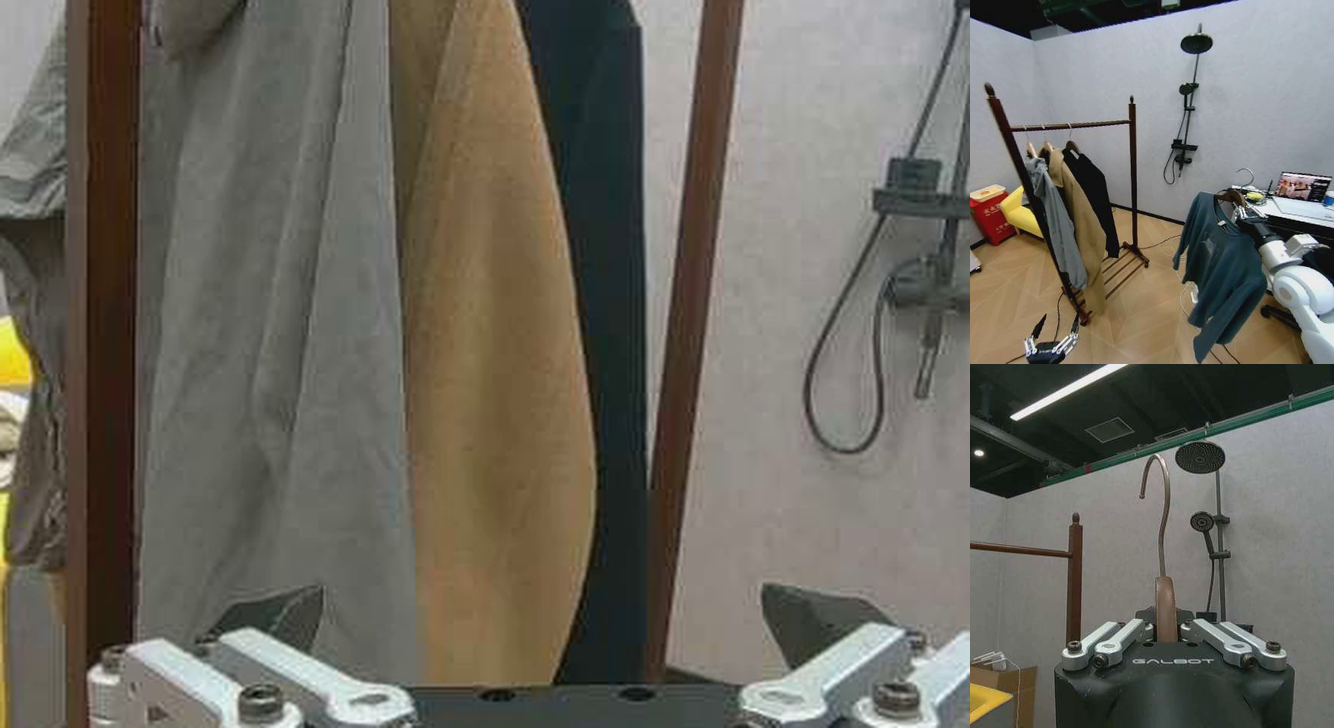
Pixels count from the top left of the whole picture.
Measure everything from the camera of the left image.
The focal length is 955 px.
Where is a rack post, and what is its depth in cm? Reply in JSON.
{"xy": [99, 276], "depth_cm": 64.7}
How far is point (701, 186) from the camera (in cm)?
113.8
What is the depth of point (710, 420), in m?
2.012
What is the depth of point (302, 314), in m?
0.528
